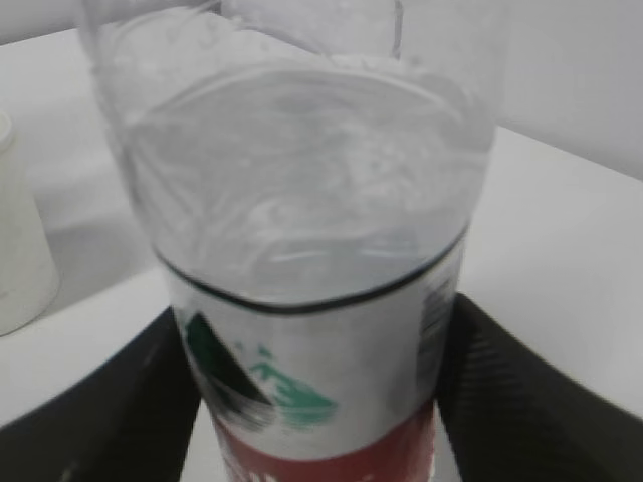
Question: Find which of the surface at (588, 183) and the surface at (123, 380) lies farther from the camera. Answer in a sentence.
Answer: Of the two, the surface at (588, 183) and the surface at (123, 380), the farther is the surface at (588, 183).

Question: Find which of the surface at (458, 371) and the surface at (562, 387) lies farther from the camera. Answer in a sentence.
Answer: Of the two, the surface at (458, 371) and the surface at (562, 387), the farther is the surface at (458, 371).

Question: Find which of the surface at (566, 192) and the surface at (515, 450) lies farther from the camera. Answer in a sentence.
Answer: Of the two, the surface at (566, 192) and the surface at (515, 450), the farther is the surface at (566, 192).

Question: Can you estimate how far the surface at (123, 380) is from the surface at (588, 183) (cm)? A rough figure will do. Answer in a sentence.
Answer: Taking depth into account, the surface at (588, 183) and the surface at (123, 380) are 27 cm apart.

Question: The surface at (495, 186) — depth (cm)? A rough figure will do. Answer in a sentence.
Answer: The picture puts the surface at (495, 186) at a depth of 28 cm.

